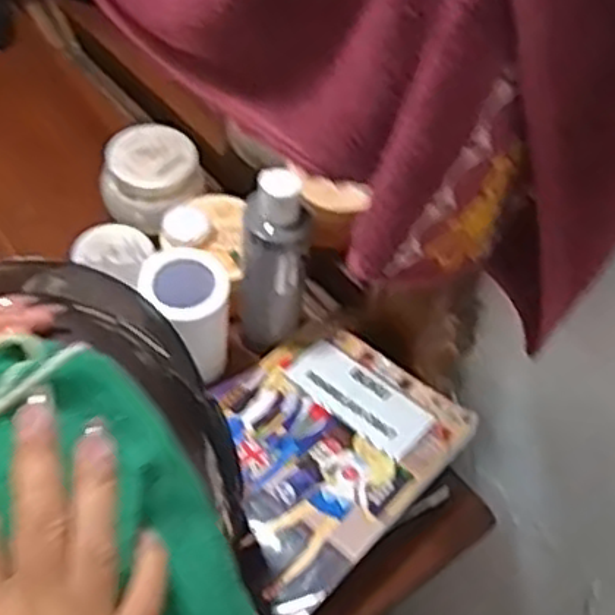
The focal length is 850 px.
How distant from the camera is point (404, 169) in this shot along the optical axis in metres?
0.413

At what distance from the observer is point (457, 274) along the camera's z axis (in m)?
0.581

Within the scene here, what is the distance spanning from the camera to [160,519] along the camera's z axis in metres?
0.377

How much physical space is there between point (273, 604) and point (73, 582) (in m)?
0.230

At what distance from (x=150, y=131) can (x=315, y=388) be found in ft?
0.914

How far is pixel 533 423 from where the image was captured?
624mm

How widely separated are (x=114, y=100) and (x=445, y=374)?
1.537 feet

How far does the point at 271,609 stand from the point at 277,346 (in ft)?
0.710

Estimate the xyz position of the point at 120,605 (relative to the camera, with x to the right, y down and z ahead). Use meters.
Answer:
(-0.078, 0.124, 0.347)

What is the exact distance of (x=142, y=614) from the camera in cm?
34.8

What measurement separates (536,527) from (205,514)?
1.296ft

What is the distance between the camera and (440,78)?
37.5cm

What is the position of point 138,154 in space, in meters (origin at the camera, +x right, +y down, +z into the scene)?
(-0.145, -0.131, 0.729)

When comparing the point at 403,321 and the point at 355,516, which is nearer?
the point at 355,516

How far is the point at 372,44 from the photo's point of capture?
1.590 ft

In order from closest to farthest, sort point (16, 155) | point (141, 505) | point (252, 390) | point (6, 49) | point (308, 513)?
1. point (141, 505)
2. point (308, 513)
3. point (252, 390)
4. point (16, 155)
5. point (6, 49)

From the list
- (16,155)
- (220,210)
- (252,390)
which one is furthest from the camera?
(16,155)

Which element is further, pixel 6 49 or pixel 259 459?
pixel 6 49

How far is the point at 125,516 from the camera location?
0.359m

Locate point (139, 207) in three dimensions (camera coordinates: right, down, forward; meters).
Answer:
(-0.144, -0.086, 0.727)

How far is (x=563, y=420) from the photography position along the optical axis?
604 mm

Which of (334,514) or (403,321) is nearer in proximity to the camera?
(334,514)

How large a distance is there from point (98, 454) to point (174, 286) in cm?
26.8
